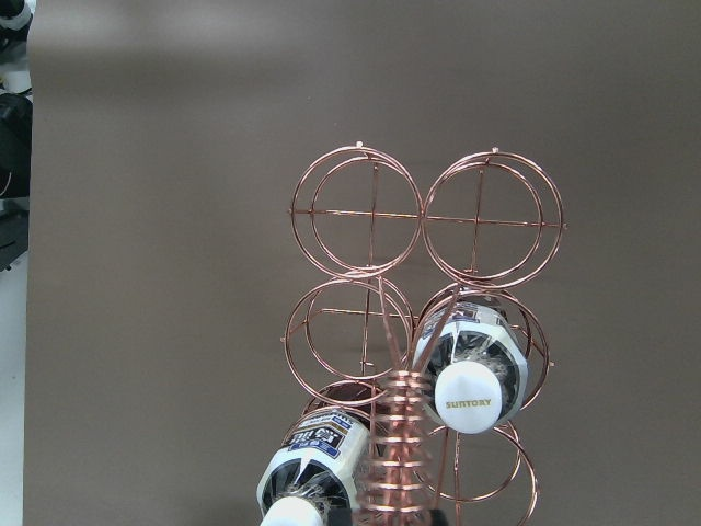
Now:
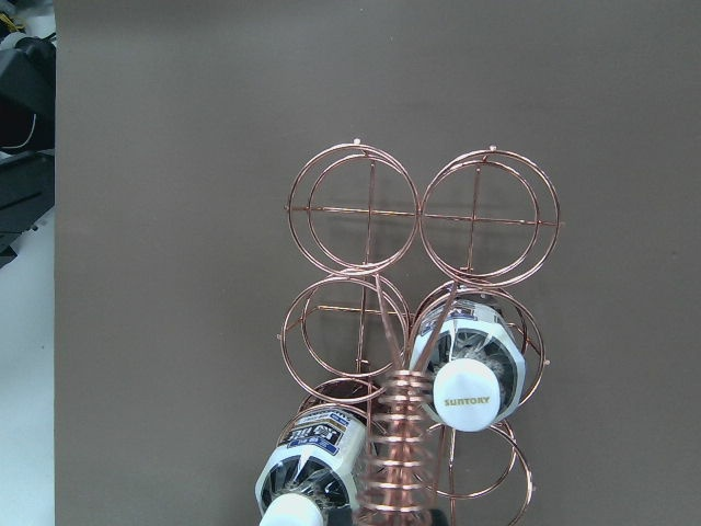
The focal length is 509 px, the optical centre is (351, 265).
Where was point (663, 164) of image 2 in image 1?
[563, 242]
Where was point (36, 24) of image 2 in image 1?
[14, 78]
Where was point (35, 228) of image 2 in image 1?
[9, 268]
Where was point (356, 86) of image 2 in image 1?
[303, 162]
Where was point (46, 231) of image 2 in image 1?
[19, 271]
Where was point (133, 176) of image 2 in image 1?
[100, 234]
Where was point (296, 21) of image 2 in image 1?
[251, 102]
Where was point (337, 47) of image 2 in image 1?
[287, 128]
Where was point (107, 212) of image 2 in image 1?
[77, 264]
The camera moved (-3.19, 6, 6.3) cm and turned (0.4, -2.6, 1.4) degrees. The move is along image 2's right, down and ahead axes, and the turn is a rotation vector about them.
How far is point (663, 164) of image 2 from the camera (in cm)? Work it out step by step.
In image 1: (563, 242)
Lens distortion: small
With the camera's turn undone = (563, 242) rotated by (-0.4, 2.6, -1.4) degrees = (590, 240)
Shift in y = 240 - 164 = 76 px
Pixels from centre = 240 - 265 = -25 px
Depth = (focal length * move down - pixels from centre * move ahead) / shift = (509 * 6 - (-25) * 6.3) / 76 = (3054 - (-157.5)) / 76 = 3211.5 / 76 = 42.3 cm
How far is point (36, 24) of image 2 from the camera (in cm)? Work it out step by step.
In image 1: (14, 78)
Lens distortion: small
With the camera's turn undone = (14, 78) rotated by (-0.4, 2.6, -1.4) degrees = (43, 95)
Shift in y = 95 - 24 = 71 px
Pixels from centre = 95 - 265 = -170 px
Depth = (focal length * move down - pixels from centre * move ahead) / shift = (509 * 6 - (-170) * 6.3) / 71 = (3054 - (-1071)) / 71 = 4125 / 71 = 58.1 cm
